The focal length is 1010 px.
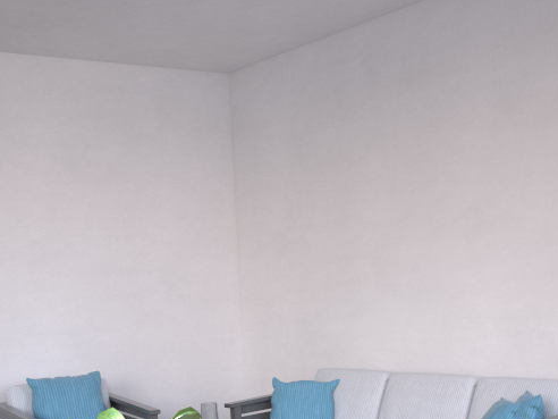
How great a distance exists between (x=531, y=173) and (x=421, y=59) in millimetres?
1056

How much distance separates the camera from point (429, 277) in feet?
19.4

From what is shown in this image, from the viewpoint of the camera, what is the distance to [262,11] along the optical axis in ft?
19.7

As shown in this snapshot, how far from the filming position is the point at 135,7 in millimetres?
5732

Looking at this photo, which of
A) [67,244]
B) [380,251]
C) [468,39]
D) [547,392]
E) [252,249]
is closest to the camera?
[547,392]

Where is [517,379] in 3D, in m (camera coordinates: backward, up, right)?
(-5.16, -0.87, 1.21)

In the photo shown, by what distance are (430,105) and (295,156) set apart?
1.27 m

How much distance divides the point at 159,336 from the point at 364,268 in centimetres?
160

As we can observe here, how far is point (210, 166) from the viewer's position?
7406 millimetres

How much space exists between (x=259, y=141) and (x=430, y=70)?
169 centimetres

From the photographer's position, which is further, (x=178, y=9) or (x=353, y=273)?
(x=353, y=273)

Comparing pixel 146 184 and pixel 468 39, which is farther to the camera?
pixel 146 184

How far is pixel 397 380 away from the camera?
19.1ft

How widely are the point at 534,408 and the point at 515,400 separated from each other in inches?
17.0

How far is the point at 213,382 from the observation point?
7.24m

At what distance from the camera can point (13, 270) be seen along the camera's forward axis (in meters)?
6.40

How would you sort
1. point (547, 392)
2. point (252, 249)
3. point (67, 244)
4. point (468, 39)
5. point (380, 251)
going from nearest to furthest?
1. point (547, 392)
2. point (468, 39)
3. point (380, 251)
4. point (67, 244)
5. point (252, 249)

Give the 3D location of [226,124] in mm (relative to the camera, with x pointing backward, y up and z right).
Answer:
(-7526, 626, -394)

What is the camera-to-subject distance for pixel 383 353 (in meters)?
6.21

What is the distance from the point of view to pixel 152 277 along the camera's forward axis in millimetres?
7018

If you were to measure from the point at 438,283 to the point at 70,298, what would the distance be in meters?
2.43

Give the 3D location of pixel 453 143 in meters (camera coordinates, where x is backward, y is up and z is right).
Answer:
(-5.80, 0.36, 0.97)
